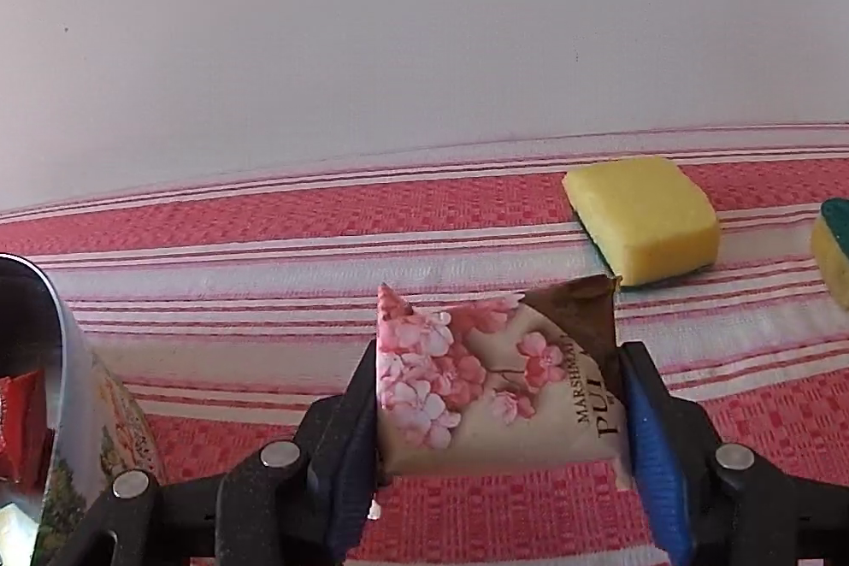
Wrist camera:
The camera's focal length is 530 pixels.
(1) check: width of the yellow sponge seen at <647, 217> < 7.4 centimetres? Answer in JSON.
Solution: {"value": true}
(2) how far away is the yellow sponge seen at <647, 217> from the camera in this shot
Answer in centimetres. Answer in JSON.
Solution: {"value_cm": 21.8}
